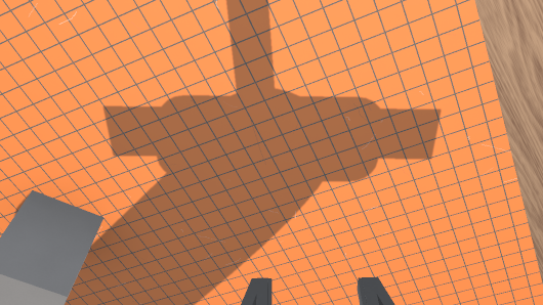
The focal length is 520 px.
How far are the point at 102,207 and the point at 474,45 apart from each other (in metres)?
0.21

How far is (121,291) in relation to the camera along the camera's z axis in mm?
334

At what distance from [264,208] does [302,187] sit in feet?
0.08

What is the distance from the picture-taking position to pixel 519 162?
1.14m

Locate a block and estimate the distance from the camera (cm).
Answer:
[34, 264], 25.6 cm

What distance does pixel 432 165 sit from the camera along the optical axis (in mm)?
269

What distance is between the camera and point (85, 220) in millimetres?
291

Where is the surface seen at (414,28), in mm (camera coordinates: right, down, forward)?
(63, -55, 228)

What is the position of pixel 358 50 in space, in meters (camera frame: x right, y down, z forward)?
(0.039, -0.046, 0.235)

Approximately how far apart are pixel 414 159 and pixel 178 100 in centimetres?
12.2

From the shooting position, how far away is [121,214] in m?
0.30

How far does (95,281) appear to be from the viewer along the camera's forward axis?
1.082 ft

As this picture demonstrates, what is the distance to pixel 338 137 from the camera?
0.26 meters

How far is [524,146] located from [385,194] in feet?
3.16

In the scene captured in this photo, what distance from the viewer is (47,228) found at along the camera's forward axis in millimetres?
275
